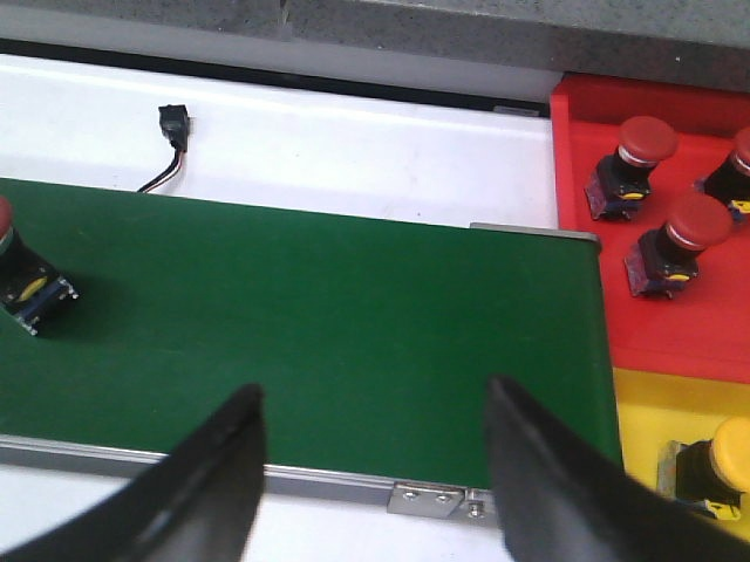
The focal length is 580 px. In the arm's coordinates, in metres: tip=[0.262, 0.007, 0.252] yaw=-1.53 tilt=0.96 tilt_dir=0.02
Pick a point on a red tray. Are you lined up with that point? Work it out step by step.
Red tray: at (694, 334)
Where the gripper would land if lowered straight down: (378, 556)
Error right in the image ≈ 0.214 m
Error up in the image ≈ 0.139 m
Image right, in the arm's axes = (cos(yaw), sin(yaw)) = (cos(-1.53), sin(-1.53)) = (0.041, -0.999)
Image up, in the arm's axes = (-sin(yaw), cos(yaw)) = (0.999, 0.041)
Move = error right × image right + error up × image up = 0.214 × (0.041, -0.999) + 0.139 × (0.999, 0.041) = (0.148, -0.208) m
New position = tip + move = (0.262, 0.007) + (0.148, -0.208) = (0.410, -0.201) m
Length of the move = √(0.148² + (-0.208)²) = 0.255 m
Lined up (within 0.02 m)? 0.255 ≥ 0.02, so no
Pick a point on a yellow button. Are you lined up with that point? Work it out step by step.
Yellow button: at (730, 447)
Where the gripper would land if lowered straight down: (378, 556)
Error right in the image ≈ 0.169 m
Error up in the image ≈ 0.044 m
Image right, in the arm's axes = (cos(yaw), sin(yaw)) = (cos(-1.53), sin(-1.53)) = (0.041, -0.999)
Image up, in the arm's axes = (-sin(yaw), cos(yaw)) = (0.999, 0.041)
Move = error right × image right + error up × image up = 0.169 × (0.041, -0.999) + 0.044 × (0.999, 0.041) = (0.051, -0.167) m
New position = tip + move = (0.262, 0.007) + (0.051, -0.167) = (0.313, -0.160) m
Length of the move = √(0.051² + (-0.167)²) = 0.175 m
Lined up (within 0.02 m)? 0.175 ≥ 0.02, so no
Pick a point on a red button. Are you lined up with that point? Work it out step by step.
Red button: at (647, 137)
Where the gripper would land if lowered straight down: (378, 556)
Error right in the image ≈ 0.179 m
Error up in the image ≈ 0.239 m
Image right, in the arm's axes = (cos(yaw), sin(yaw)) = (cos(-1.53), sin(-1.53)) = (0.041, -0.999)
Image up, in the arm's axes = (-sin(yaw), cos(yaw)) = (0.999, 0.041)
Move = error right × image right + error up × image up = 0.179 × (0.041, -0.999) + 0.239 × (0.999, 0.041) = (0.246, -0.169) m
New position = tip + move = (0.262, 0.007) + (0.246, -0.169) = (0.508, -0.162) m
Length of the move = √(0.246² + (-0.169)²) = 0.298 m
Lined up (within 0.02 m)? 0.298 ≥ 0.02, so no
